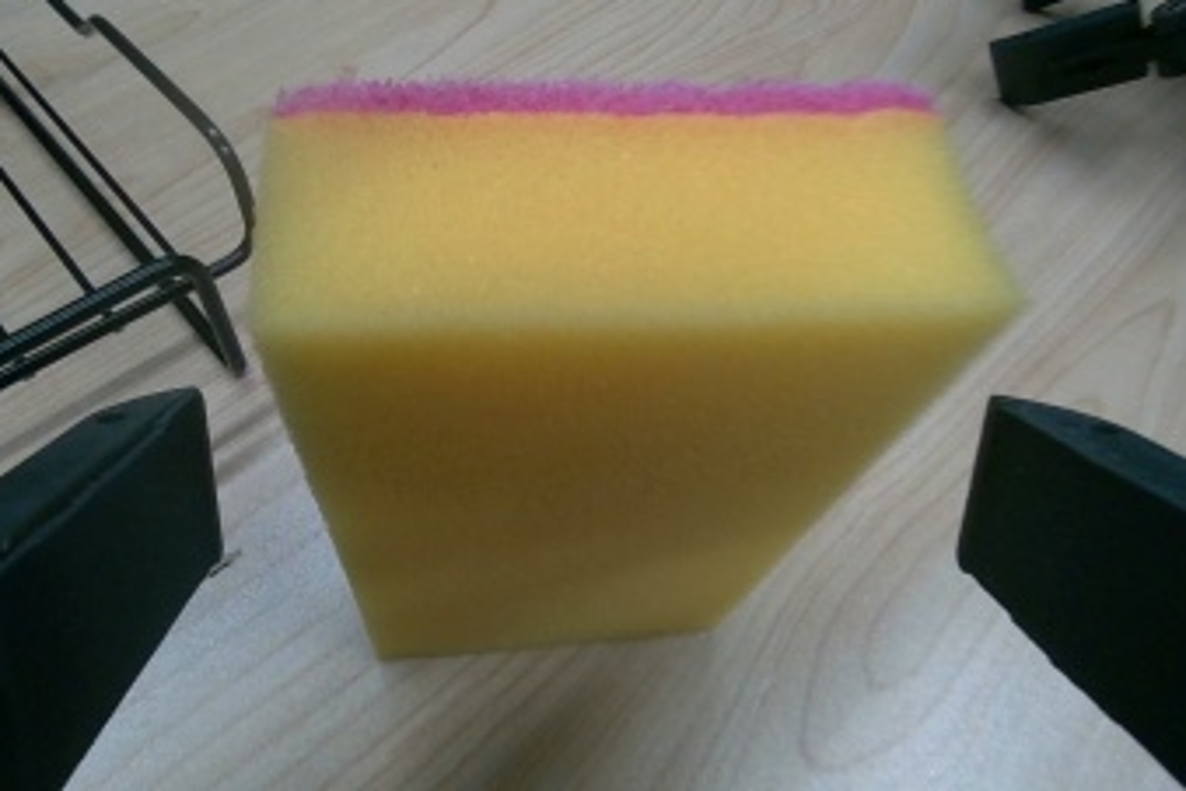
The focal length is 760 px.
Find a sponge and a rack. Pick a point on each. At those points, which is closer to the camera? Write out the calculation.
Sponge: at (627, 295), depth ≈ 6.5 cm
Rack: at (29, 334), depth ≈ 13.1 cm
Depths: 6.5 < 13.1
Closer: sponge
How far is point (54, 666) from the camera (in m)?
0.06
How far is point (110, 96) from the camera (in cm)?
23.5
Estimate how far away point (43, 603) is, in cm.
6.1
